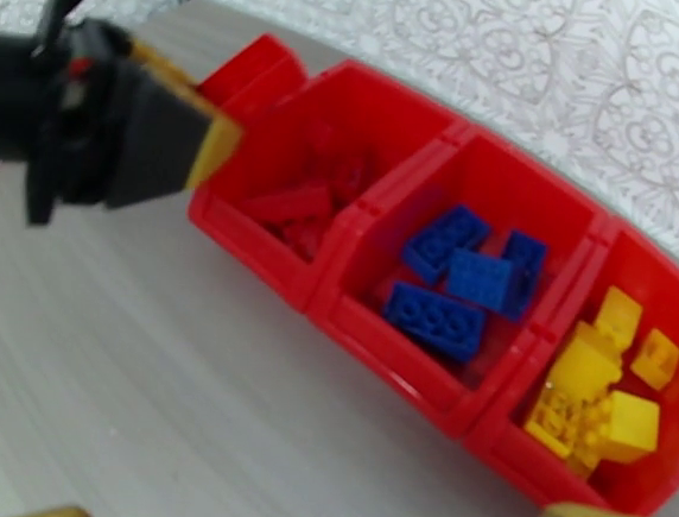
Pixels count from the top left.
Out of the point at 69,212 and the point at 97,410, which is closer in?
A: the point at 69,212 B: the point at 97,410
B
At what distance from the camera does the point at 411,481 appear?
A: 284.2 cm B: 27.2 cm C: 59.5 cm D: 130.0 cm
B
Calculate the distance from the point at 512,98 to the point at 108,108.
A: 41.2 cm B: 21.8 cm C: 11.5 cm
A
